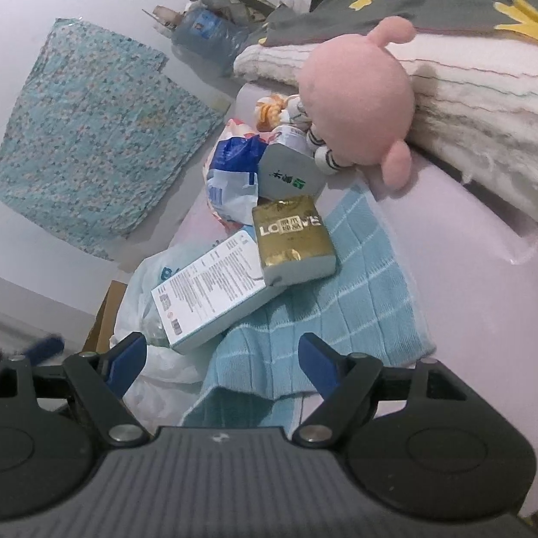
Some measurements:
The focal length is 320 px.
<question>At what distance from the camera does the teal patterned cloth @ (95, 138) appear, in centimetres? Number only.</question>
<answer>172.4</answer>
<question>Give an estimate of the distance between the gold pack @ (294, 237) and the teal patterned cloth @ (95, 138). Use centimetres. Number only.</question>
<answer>184.8</answer>
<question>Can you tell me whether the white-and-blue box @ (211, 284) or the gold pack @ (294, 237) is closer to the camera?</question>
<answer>gold pack</answer>
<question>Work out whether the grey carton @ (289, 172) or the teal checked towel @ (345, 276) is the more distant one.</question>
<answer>grey carton</answer>
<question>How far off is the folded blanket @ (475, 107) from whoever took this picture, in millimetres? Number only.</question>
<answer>121</answer>
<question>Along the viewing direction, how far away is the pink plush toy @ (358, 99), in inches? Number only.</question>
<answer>6.6</answer>
